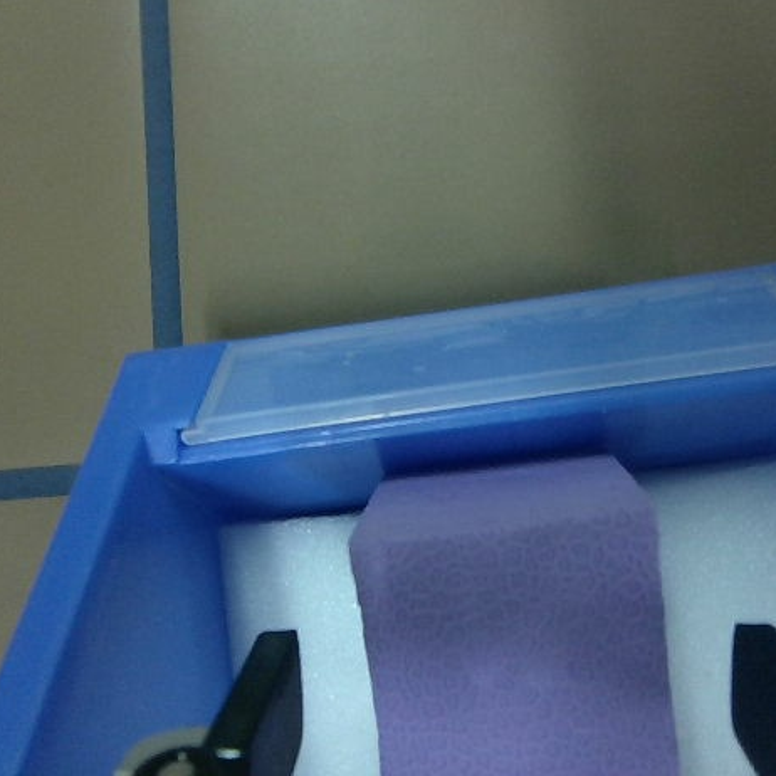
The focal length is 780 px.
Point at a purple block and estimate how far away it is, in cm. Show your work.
Location: (511, 600)
Opposite edges: (367, 639), (663, 613)
Size in pixels = √((663 − 367)² + (639 − 613)²) = 297 px
Physical size ≈ 6.2 cm
Depth = focal length × physical size / size in pixels = 780 × 6.2 / 297 = 16.3 cm
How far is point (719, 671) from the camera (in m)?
0.211
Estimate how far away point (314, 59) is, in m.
0.266
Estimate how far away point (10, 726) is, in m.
0.142
